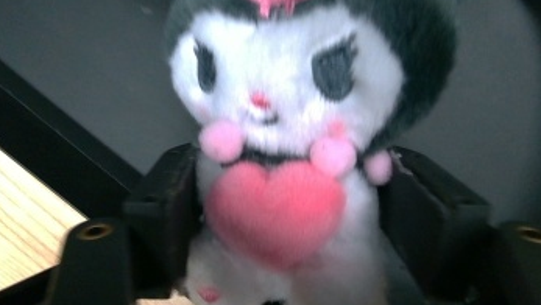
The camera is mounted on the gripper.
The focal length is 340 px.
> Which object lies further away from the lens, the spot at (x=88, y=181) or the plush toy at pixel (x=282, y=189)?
spot at (x=88, y=181)
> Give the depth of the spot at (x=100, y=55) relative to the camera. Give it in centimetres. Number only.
12.2
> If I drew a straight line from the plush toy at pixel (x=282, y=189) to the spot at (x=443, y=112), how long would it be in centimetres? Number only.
8.2
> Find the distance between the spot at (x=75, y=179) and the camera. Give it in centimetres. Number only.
11.2
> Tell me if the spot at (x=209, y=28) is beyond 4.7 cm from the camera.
yes
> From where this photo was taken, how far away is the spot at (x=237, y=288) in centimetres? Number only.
7.6
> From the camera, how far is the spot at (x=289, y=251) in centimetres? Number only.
6.9
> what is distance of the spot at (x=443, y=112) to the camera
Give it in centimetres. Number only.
12.2
